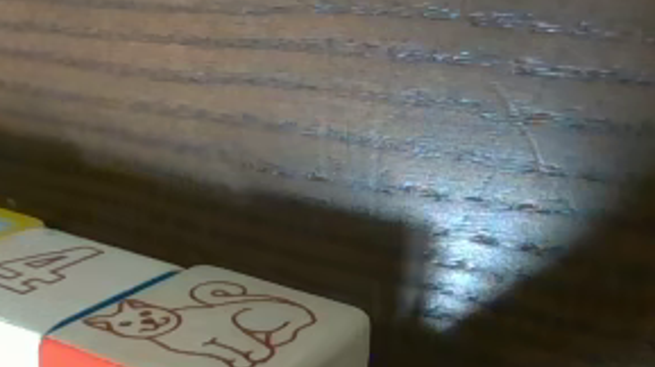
The depth of the spot at column 445, row 50 is 3.4 inches.
Ranking the spot at column 73, row 134 and the spot at column 393, row 266 by depth, the farther comes out as the spot at column 73, row 134.
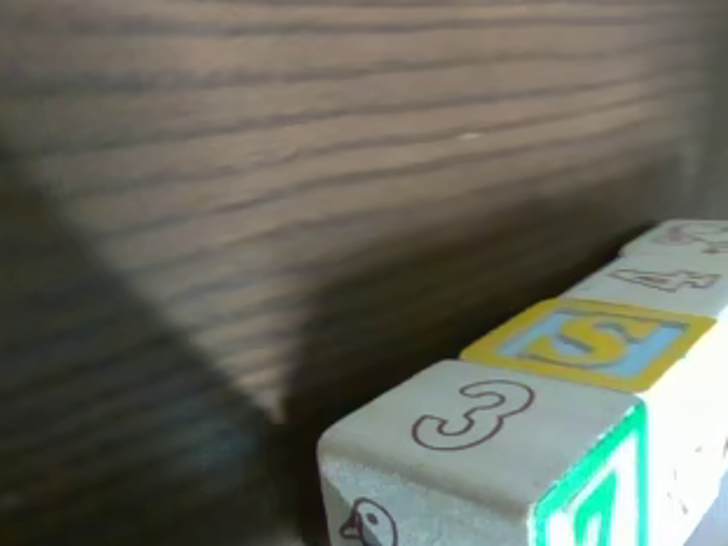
The depth of the spot at column 366, row 127 is 4.2 inches.
Ranking the spot at column 87, row 24 and the spot at column 665, row 66 by depth, the farther comes out as the spot at column 665, row 66.
